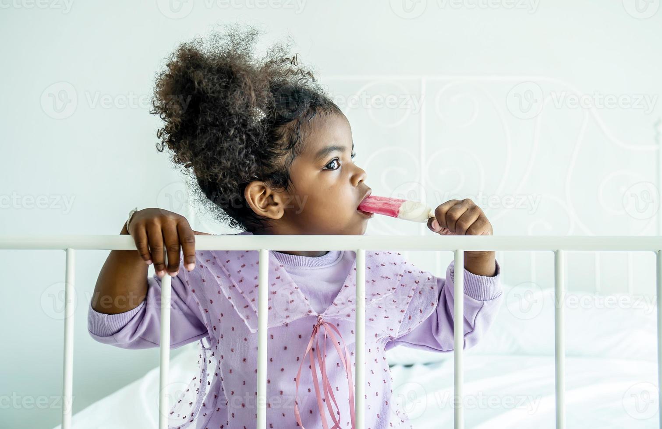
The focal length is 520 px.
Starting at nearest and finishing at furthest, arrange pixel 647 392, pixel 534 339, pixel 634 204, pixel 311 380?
pixel 311 380 → pixel 647 392 → pixel 534 339 → pixel 634 204

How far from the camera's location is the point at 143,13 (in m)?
1.82

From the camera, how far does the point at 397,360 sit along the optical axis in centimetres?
155

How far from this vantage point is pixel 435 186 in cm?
189

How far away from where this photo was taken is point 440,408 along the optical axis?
1279 millimetres

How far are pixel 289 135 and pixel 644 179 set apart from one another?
166 centimetres

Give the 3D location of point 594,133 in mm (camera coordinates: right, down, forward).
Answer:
(967, -296, 1895)

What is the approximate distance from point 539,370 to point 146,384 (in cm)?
108

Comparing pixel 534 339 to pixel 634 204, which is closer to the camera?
pixel 534 339

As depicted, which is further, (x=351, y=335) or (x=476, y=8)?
(x=476, y=8)

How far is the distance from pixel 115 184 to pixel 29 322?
548 millimetres

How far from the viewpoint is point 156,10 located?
1827mm

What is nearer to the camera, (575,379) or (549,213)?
(575,379)

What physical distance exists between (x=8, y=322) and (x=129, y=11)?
1148mm

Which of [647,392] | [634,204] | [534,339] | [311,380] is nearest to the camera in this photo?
[311,380]

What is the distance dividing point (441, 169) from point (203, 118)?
1305 millimetres

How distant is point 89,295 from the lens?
161cm

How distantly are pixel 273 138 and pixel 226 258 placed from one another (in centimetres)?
19

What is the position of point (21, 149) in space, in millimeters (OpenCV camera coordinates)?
(-1054, -220, 1760)

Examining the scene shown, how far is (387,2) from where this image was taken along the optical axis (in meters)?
1.85

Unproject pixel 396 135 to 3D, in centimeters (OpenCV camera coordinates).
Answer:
(24, -29, 189)

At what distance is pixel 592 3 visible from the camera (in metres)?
1.88

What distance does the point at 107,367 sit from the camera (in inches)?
71.4
